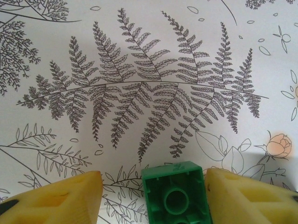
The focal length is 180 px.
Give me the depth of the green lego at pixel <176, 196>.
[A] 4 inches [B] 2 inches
A
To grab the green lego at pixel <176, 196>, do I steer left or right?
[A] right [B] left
A
